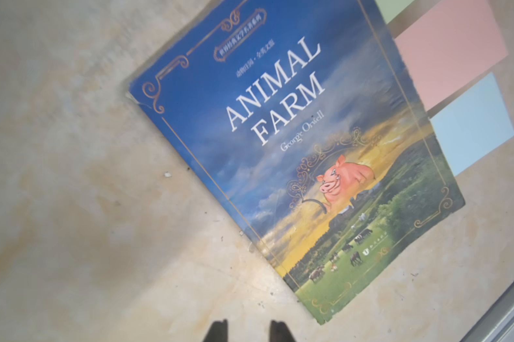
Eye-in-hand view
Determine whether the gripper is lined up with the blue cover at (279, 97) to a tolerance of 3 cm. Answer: No.
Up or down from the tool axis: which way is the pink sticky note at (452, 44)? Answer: Up.
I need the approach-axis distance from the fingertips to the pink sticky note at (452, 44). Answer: Roughly 127 mm.
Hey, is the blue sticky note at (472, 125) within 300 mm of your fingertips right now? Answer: Yes.
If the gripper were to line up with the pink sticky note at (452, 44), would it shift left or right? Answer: Right.
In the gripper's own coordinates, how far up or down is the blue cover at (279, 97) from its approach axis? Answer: 78 mm up.
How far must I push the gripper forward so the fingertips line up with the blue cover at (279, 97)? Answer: Roughly 85 mm.
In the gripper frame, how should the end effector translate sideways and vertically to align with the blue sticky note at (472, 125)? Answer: 187 mm right, 57 mm up.
